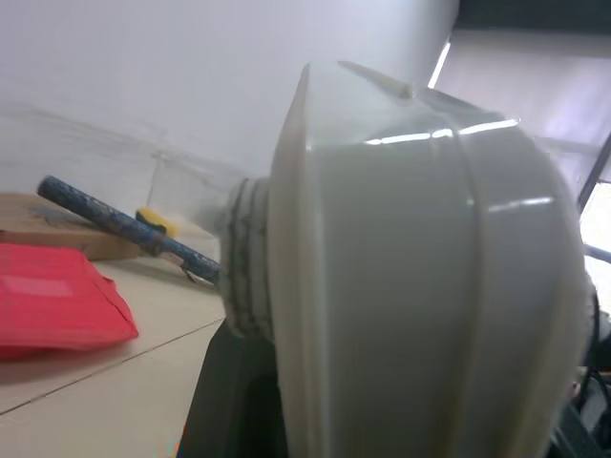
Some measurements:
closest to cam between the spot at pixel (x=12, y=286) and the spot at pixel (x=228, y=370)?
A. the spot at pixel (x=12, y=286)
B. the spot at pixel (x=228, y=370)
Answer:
B. the spot at pixel (x=228, y=370)
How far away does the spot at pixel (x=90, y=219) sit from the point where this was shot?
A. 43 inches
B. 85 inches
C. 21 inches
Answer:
C. 21 inches
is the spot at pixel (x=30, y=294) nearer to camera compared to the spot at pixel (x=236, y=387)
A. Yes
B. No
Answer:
B. No
